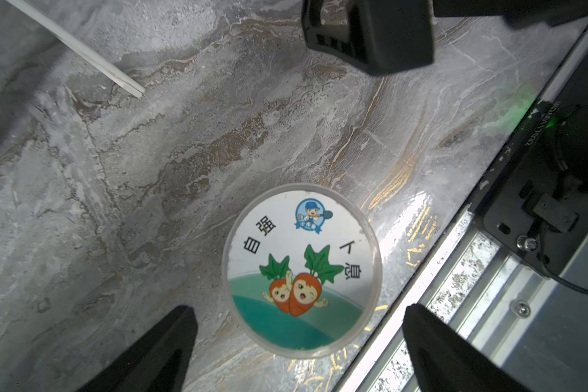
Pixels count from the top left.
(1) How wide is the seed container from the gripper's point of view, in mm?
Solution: 82
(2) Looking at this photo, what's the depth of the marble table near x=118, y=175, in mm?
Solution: 217
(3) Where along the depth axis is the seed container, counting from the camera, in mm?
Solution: 117
